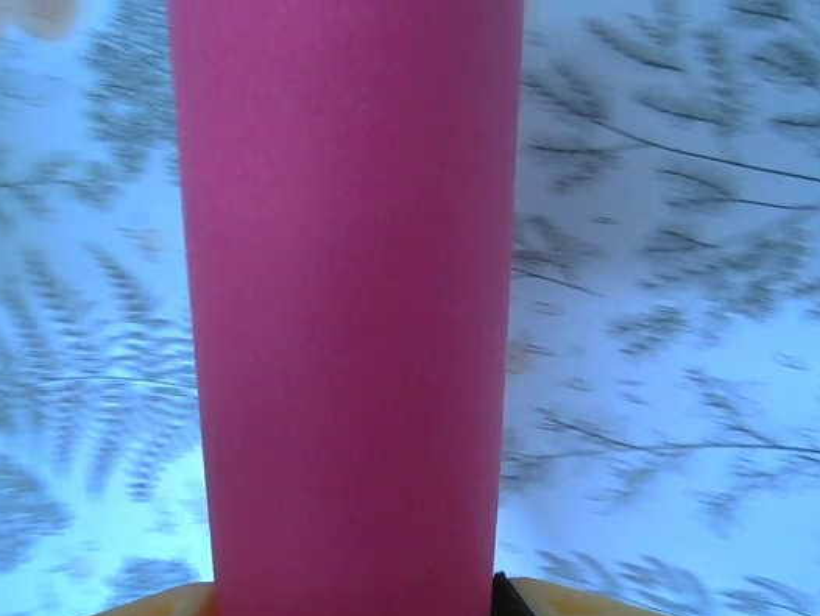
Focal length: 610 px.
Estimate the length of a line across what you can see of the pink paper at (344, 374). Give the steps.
Real size ~ 4.1 cm
Endpoints: (198, 374), (502, 374)
Size in the image = 502 - 198 = 304 px
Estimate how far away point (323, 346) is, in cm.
7.3
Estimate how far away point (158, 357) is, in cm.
22.1
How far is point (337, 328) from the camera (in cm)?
7.2
